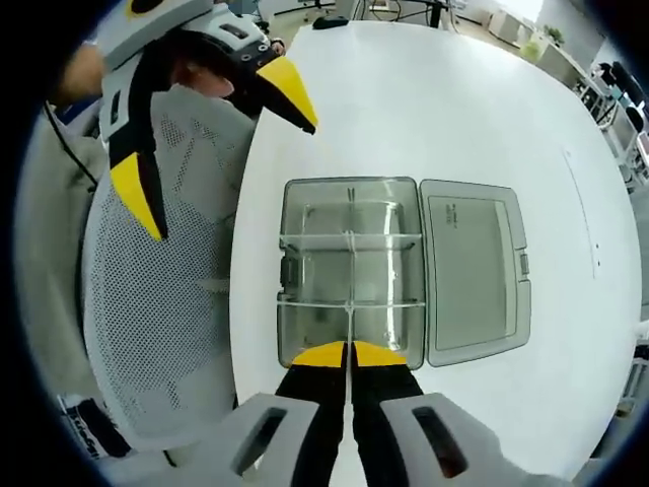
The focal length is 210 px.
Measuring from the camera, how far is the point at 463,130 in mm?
236

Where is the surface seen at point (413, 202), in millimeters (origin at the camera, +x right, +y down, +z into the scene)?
(64, -40, 183)

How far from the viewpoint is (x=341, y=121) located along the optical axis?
0.251 m

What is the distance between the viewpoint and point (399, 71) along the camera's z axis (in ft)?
0.899

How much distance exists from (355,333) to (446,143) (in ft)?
0.832

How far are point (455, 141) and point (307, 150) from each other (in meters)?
0.196

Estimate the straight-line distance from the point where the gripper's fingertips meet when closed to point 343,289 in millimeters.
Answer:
78

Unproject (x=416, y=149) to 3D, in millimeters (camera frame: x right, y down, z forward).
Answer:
(92, -119, 233)

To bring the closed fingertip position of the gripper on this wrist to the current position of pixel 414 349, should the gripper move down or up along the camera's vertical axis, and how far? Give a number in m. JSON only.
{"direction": "down", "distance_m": 0.029}

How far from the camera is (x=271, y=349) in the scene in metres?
0.197

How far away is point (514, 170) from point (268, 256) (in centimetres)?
34.6

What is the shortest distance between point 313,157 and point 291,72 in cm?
16.0

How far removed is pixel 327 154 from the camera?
24.0cm

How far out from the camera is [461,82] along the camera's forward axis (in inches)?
10.34

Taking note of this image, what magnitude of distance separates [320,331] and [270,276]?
77mm

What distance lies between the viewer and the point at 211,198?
23.7 cm

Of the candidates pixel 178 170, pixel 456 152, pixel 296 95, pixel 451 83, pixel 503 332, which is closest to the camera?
pixel 296 95

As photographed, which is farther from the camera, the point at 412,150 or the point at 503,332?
the point at 412,150

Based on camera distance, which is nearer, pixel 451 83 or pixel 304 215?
pixel 304 215

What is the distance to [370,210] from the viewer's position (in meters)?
0.218

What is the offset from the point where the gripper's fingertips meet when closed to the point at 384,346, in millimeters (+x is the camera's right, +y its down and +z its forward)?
(30, 40, 60)

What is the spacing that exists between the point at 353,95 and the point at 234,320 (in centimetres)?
34.1

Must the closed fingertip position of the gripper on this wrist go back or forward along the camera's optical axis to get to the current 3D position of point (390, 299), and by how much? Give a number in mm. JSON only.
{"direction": "forward", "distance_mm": 70}

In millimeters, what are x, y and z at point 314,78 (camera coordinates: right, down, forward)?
(-46, -289, 281)

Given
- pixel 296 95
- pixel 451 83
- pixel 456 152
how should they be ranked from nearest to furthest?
pixel 296 95
pixel 456 152
pixel 451 83

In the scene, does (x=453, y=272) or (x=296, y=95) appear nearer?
(x=296, y=95)

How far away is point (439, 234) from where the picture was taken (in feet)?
0.589
